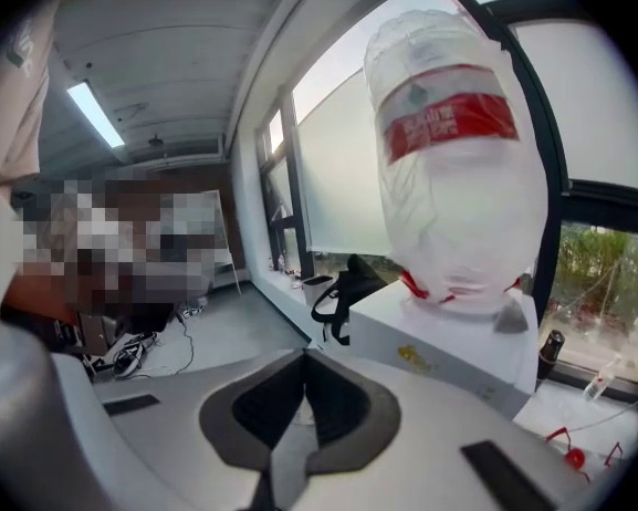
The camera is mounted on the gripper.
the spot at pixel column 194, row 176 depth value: 252.8cm
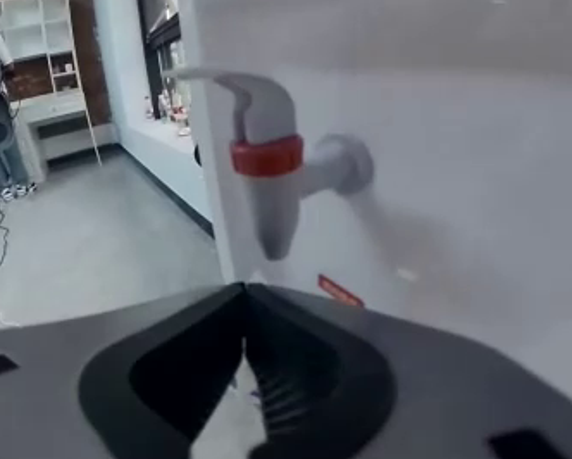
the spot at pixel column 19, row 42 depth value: 131.8cm
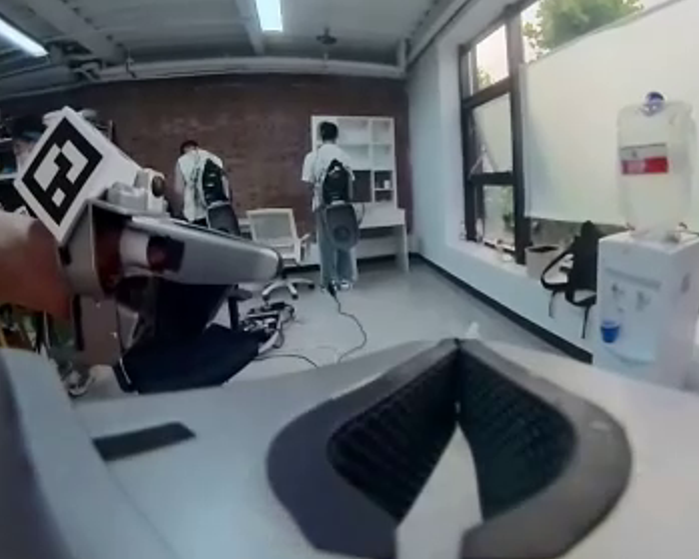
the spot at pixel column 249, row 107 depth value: 351.4cm
